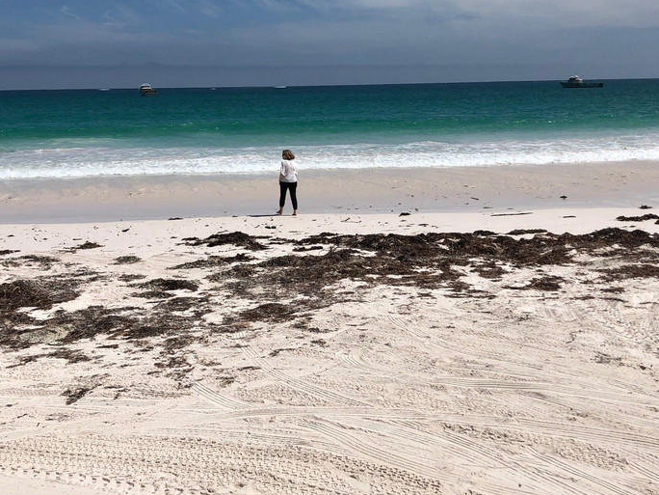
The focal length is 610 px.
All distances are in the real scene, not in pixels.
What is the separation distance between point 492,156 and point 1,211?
15.8 metres

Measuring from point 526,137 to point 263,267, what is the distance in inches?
886

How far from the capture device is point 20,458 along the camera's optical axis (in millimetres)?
4000

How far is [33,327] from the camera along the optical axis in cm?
624

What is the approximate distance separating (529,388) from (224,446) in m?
2.37

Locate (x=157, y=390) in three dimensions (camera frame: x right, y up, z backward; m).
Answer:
(-1.37, -1.12, -4.87)

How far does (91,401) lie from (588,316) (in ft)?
15.7

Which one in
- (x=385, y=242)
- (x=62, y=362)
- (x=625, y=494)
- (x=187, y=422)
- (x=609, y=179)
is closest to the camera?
(x=625, y=494)

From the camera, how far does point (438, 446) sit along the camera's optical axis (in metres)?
4.13

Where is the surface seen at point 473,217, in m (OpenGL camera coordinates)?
(2.77, 0.59, -11.74)

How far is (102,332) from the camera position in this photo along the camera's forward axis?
6102 millimetres

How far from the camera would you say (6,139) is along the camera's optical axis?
29352 mm

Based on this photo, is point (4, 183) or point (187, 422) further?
point (4, 183)

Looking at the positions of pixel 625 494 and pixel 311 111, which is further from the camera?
pixel 311 111

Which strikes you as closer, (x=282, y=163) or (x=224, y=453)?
(x=224, y=453)

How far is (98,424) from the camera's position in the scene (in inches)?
173

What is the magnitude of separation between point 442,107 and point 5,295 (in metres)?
51.5

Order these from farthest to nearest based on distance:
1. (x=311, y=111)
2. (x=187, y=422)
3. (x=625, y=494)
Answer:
(x=311, y=111)
(x=187, y=422)
(x=625, y=494)

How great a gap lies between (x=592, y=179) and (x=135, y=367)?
1471 cm

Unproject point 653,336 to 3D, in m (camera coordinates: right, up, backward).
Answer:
(2.99, -0.80, -5.76)

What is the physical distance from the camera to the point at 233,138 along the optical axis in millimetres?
29648

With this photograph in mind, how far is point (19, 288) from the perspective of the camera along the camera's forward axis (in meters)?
7.37

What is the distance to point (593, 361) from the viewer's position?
5.27m
